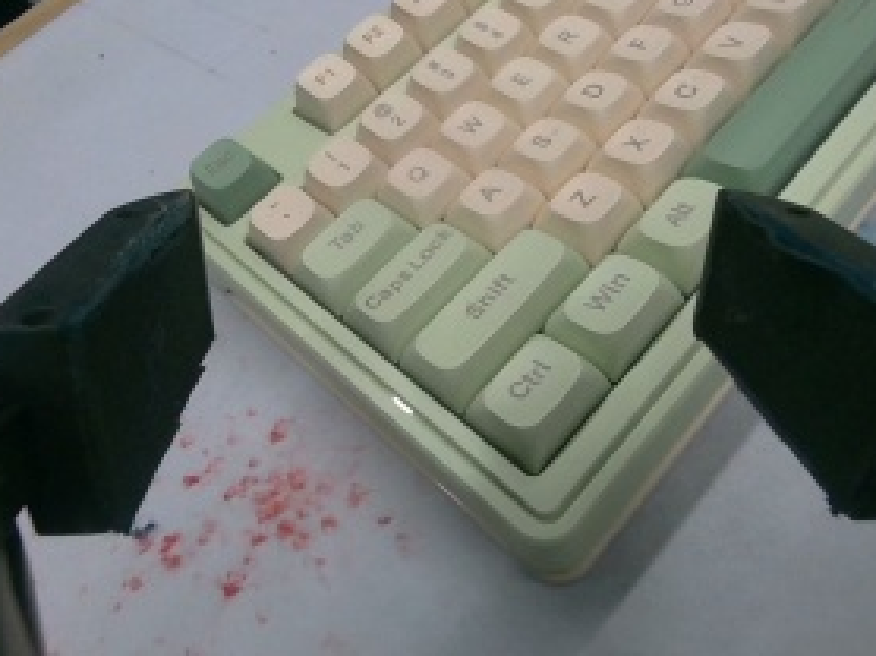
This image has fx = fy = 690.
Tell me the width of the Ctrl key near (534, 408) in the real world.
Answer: 0.9 inches.
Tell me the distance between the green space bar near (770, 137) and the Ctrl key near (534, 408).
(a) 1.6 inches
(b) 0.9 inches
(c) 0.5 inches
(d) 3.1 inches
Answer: (d)
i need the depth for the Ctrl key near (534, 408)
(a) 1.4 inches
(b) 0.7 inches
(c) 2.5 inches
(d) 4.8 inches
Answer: (d)
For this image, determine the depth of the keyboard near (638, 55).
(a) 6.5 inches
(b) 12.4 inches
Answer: (a)
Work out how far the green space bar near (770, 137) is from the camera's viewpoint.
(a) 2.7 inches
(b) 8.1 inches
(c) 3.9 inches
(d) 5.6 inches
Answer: (d)
